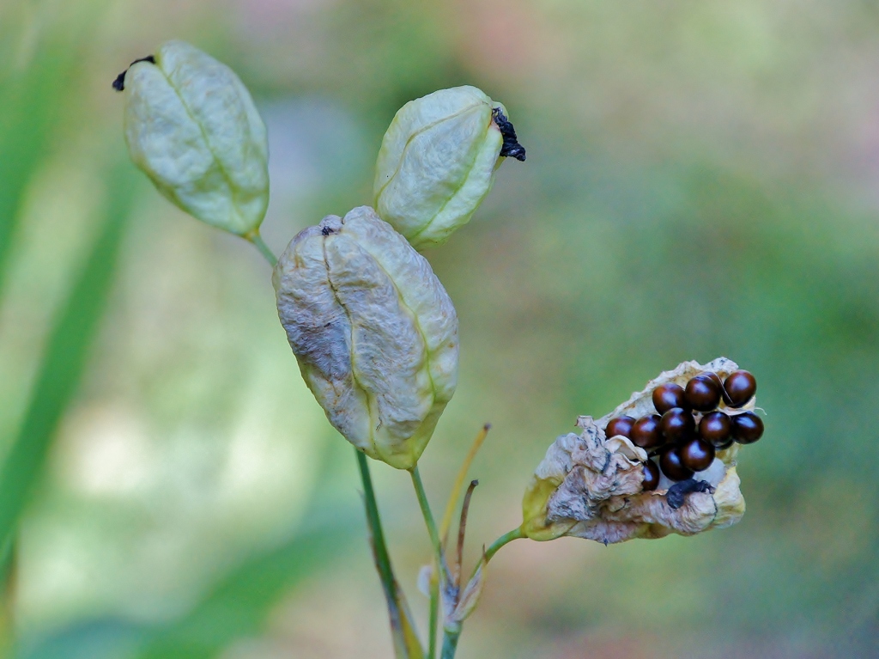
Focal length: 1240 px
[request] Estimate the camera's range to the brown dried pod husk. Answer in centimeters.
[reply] 14.4 centimetres
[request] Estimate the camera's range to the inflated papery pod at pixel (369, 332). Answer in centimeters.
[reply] 14.1 centimetres
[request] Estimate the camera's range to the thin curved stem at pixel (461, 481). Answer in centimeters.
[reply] 15.6 centimetres
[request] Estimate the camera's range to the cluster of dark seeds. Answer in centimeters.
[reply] 15.1 centimetres
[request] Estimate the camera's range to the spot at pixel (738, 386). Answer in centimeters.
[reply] 15.0 centimetres
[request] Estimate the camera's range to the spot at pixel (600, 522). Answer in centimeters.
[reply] 15.1 centimetres
